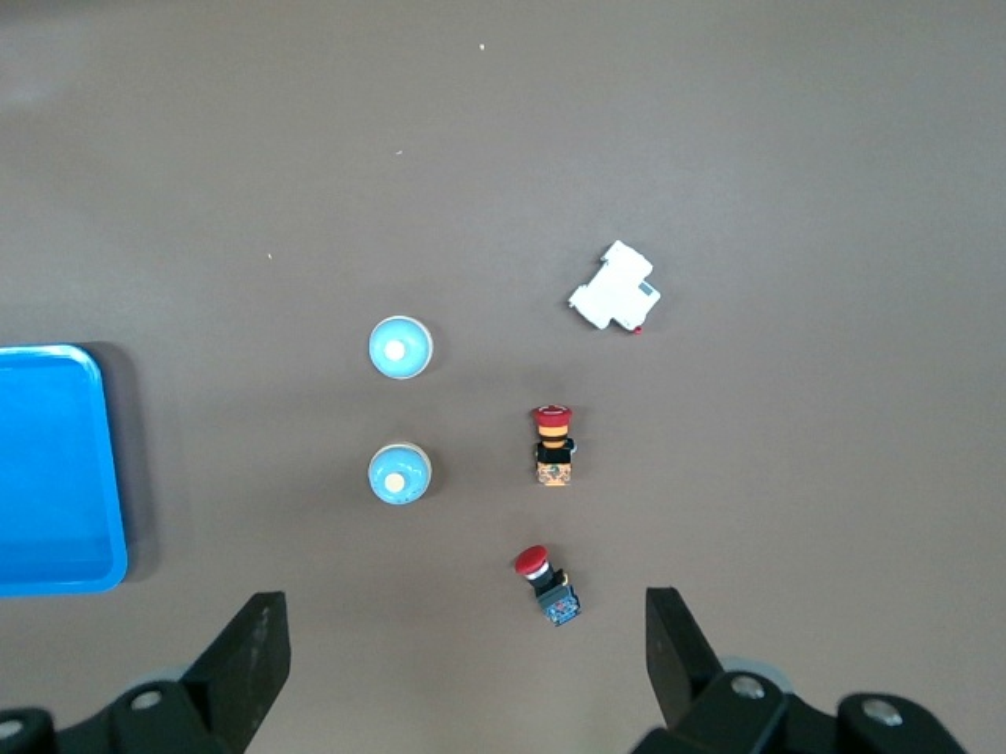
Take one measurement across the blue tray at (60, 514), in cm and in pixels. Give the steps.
Physical size ≈ 26.4 cm
Opposite edges: (63, 346), (63, 592)
Size in the image = 592 - 346 = 246 px
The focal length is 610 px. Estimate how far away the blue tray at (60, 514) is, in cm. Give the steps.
Distance from the camera = focal length · physical size / size in the image = 610 · 26.4 / 246 = 65.5 cm
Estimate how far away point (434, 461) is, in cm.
63.9
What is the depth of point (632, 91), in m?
0.584
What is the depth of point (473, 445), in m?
0.635
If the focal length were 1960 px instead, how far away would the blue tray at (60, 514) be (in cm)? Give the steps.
Distance from the camera = focal length · physical size / size in the image = 1960 · 26.4 / 246 = 210.3 cm
